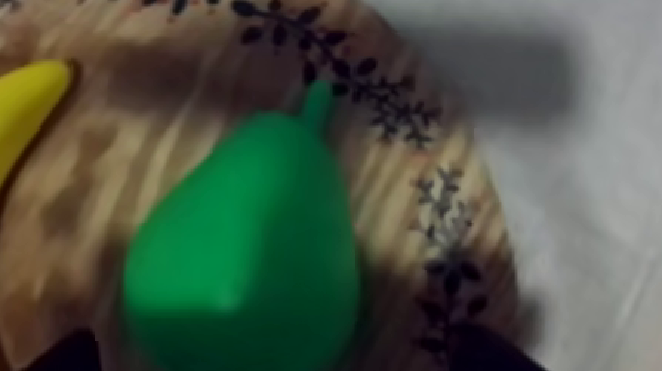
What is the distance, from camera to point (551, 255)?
0.187 meters

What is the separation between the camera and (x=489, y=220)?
17.2 cm

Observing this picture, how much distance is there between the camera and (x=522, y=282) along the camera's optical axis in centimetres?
18.6

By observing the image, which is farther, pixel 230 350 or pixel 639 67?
pixel 639 67

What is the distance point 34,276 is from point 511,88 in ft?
0.586

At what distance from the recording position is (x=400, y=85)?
176 mm

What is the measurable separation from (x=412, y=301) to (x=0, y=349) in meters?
0.148

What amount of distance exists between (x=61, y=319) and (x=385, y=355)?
4.40 inches

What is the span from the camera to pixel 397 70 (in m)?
0.176

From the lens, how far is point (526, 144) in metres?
0.189

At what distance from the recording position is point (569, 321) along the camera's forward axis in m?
0.186

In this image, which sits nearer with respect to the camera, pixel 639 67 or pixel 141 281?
pixel 141 281

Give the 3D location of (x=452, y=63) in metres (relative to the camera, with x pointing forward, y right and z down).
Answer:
(0.189, 0.041, -0.041)

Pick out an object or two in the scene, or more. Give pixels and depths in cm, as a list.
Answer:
- pear (245, 279): 13.3 cm

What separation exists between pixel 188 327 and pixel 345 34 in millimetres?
100

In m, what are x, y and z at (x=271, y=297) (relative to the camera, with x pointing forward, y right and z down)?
(0.134, -0.014, 0.026)

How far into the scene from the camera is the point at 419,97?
17.6 cm
